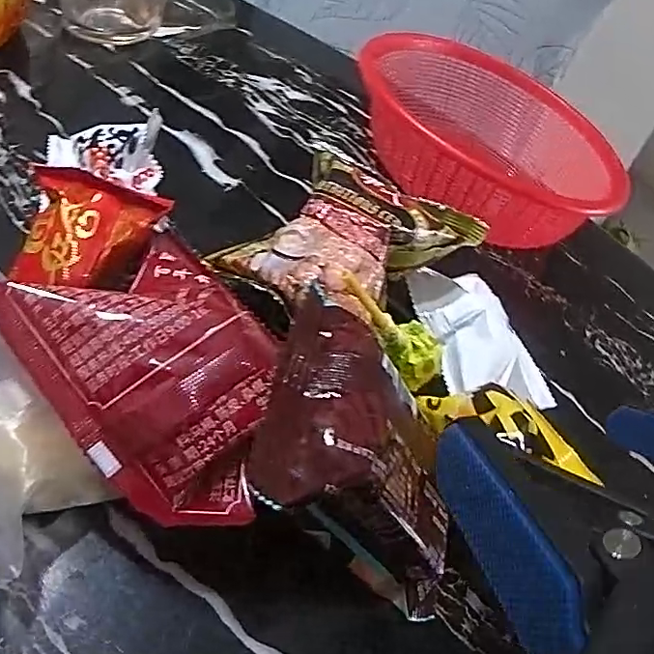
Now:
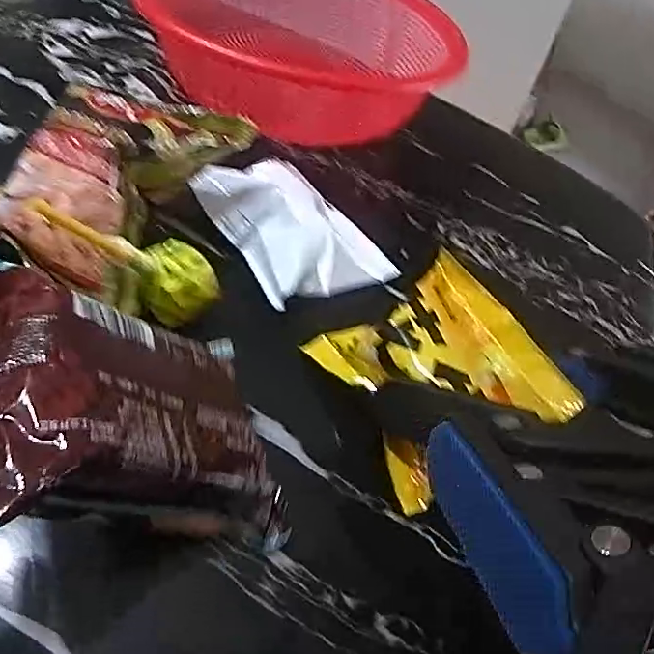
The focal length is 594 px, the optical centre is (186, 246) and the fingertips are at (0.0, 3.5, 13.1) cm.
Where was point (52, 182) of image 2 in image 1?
[327, 250]
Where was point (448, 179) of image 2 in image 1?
[593, 290]
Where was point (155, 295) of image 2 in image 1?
[397, 366]
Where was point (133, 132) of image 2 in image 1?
[401, 218]
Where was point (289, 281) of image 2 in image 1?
[476, 384]
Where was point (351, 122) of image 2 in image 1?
[527, 229]
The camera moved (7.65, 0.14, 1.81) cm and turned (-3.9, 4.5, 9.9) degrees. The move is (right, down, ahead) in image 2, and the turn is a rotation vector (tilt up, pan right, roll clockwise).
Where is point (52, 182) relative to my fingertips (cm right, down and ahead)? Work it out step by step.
Match in image 1: (327, 250)
Lens distortion: small
Corrected for the turn = (327, 250) rotated by (3.9, -4.5, -9.9) degrees = (274, 190)
Parallax in x = 274 - 52 = 222 px
Pixels from centre = 274 - 186 = 88 px
Depth = (focal length * move right - pixels from centre * move ahead) / parallax = (594 * 7.65 - 88 * 1.81) / 222 = (4544.1 - 159.28) / 222 = 4384.82 / 222 = 19.8 cm
Right of the camera = (x - centre x) * depth / focal length = (52 - 186) * 19.8 / 594 = -4.5 cm
Down from the camera = (y - centre y) * depth / focal length = (182 - 246) * 19.8 / 594 = -2.1 cm
From the fingertips = (right, down, depth) - fingertips = (-4.5, -2.1, 19.8) - (0.0, 3.5, 13.1) = (-4.5, -5.6, 6.7) cm
Would closing now pinch that exact spot? no
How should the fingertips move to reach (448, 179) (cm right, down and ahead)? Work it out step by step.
Match in image 1: (593, 290)
Lens distortion: too large to triangulate
Estimated depth ~ 28.7 cm
Right of the camera ~ 13.7 cm
Down from the camera ~ -3.5 cm
From the fingertips = (right, down, depth) - fingertips = (13.7, -3.5, 28.7) - (0.0, 3.5, 13.1) = (13.7, -7.0, 15.6) cm
Would closing now pinch that exact spot? no
